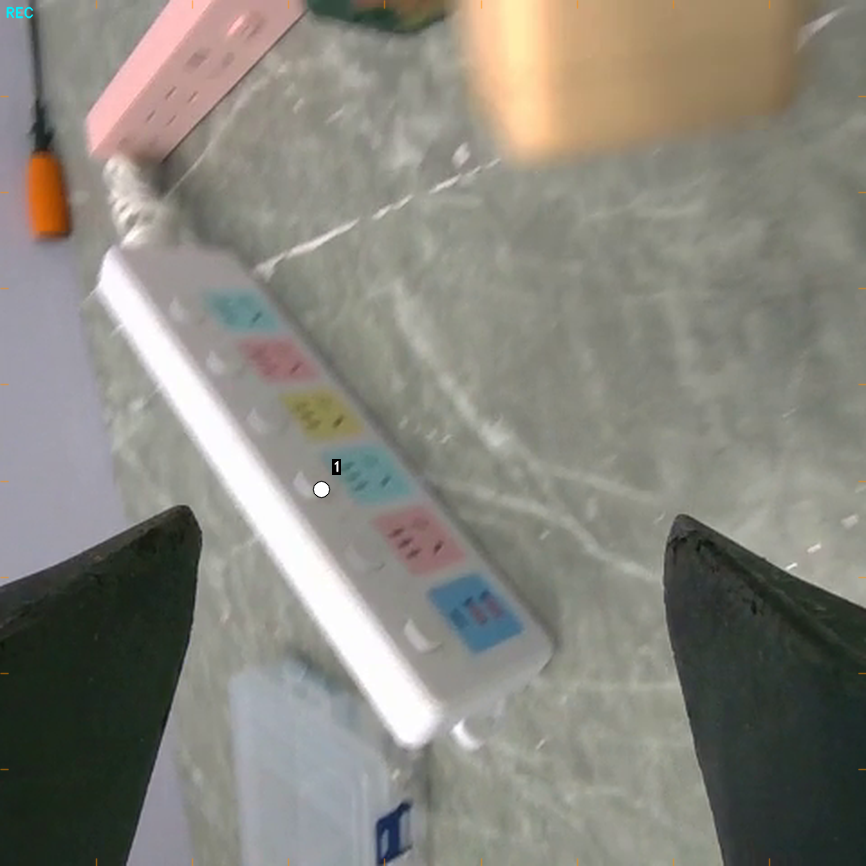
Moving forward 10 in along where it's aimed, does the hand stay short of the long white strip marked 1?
No
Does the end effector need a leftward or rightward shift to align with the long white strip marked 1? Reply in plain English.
Left, as far as I can tell.
